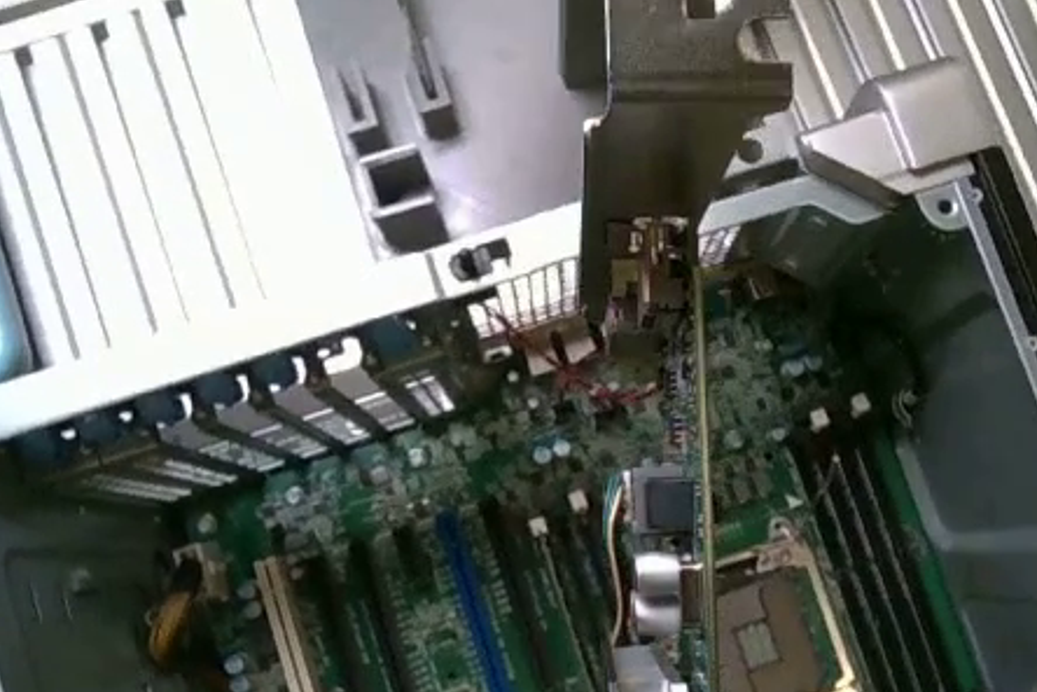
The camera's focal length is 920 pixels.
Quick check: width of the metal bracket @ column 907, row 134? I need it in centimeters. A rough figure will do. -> 4cm, roughly.
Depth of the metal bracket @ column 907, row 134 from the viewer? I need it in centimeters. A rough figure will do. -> About 29cm.
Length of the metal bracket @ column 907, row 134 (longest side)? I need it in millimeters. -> Around 58mm, longest side.
